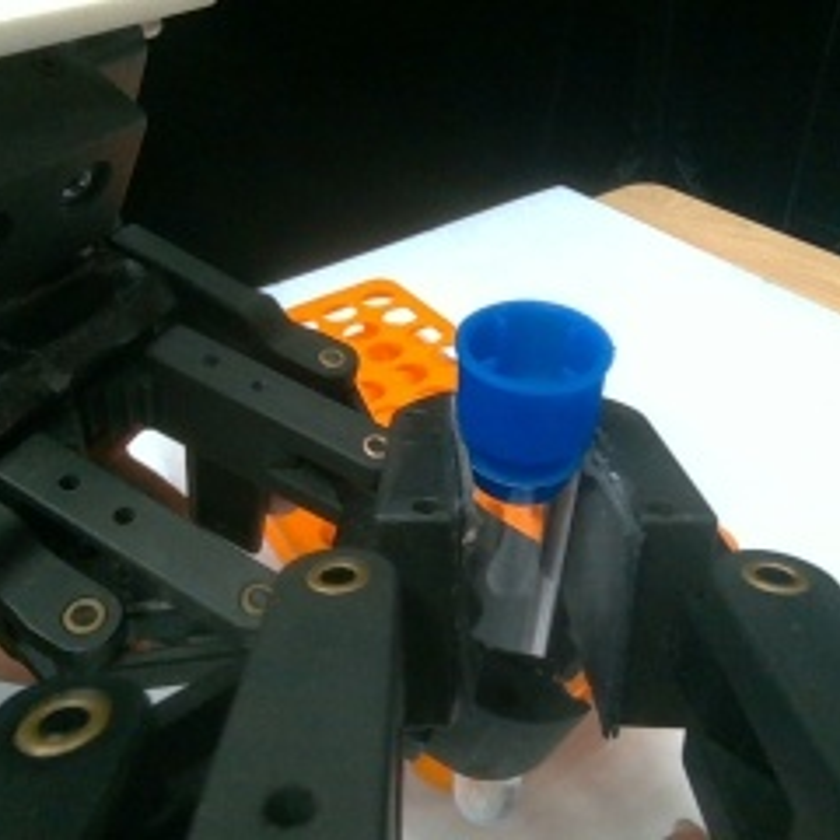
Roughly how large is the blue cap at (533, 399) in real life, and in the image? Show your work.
Real size: about 2.0 cm
Edges: (533, 302), (533, 498)
Size in the image = 498 - 302 = 196 px
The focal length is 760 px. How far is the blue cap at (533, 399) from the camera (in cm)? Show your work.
Distance = focal length * real size / size in the image = 760 * 2.0 / 196 = 7.8 cm
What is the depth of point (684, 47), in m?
1.39
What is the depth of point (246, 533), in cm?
16.3
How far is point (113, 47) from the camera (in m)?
0.12
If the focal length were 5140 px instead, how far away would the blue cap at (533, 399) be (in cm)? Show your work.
Distance = focal length * real size / size in the image = 5140 * 2.0 / 196 = 52.4 cm
